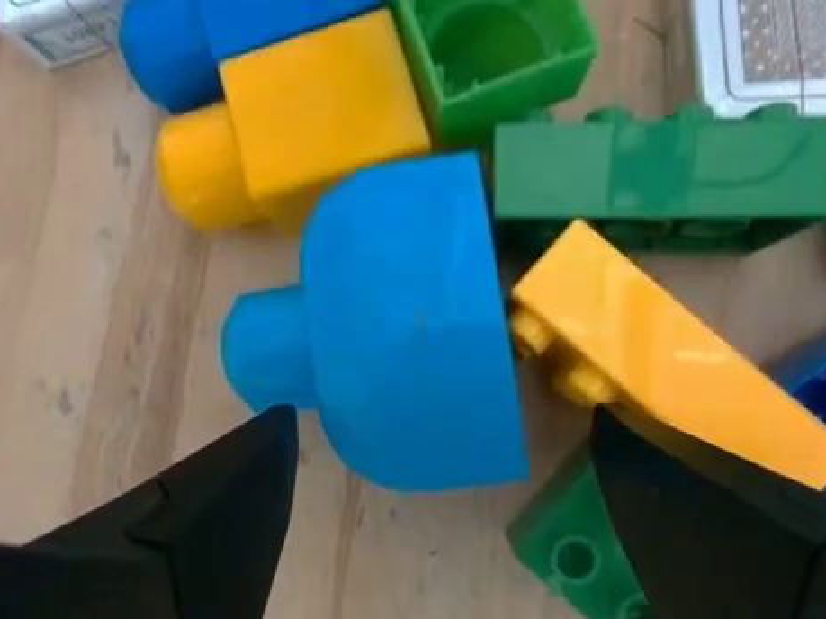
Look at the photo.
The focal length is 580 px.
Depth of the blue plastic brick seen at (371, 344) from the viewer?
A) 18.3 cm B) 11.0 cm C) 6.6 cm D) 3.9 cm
B)
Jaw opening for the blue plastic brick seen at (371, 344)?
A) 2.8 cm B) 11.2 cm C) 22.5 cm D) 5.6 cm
D)
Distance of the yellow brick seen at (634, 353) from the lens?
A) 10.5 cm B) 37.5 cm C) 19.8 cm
A)
